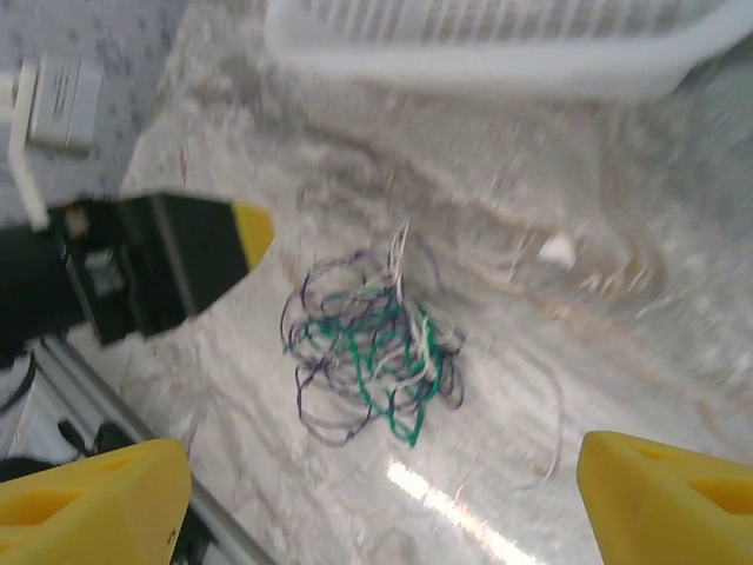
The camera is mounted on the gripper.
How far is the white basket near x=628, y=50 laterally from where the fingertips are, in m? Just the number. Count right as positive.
0.093
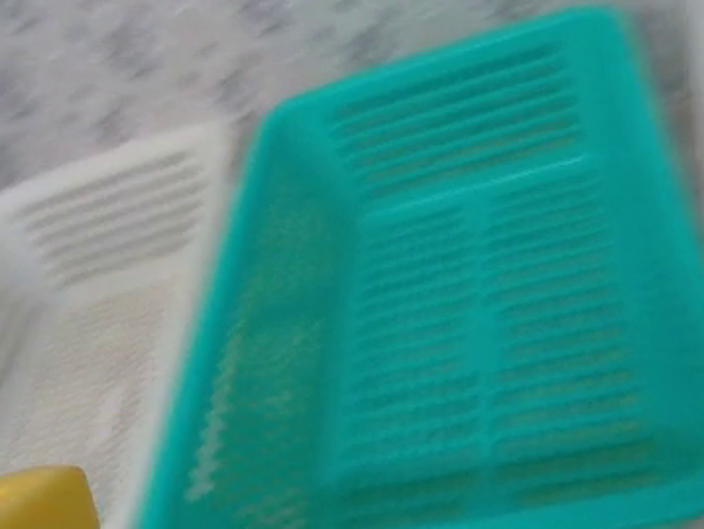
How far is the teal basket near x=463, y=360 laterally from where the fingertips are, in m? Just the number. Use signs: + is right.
0.016
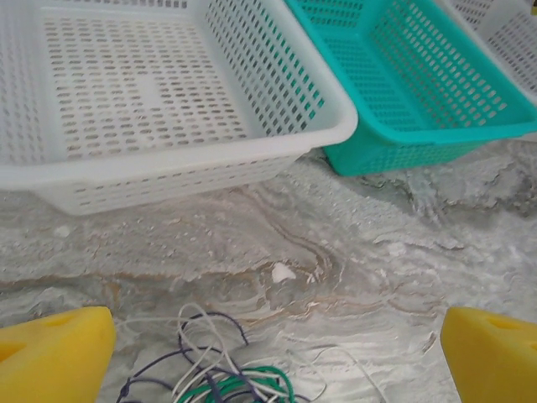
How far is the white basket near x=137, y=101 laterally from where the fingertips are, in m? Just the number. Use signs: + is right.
-0.144
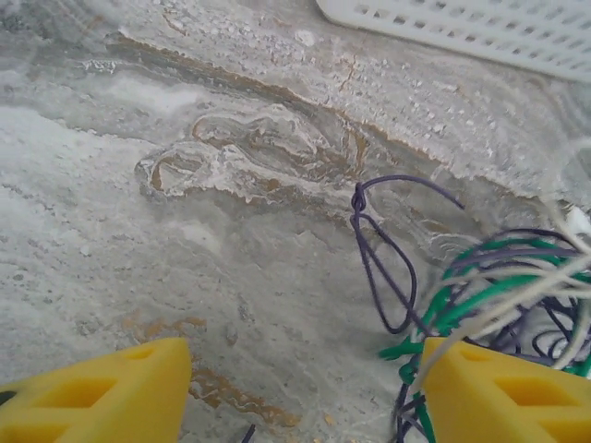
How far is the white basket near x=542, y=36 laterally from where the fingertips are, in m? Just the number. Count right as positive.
0.119
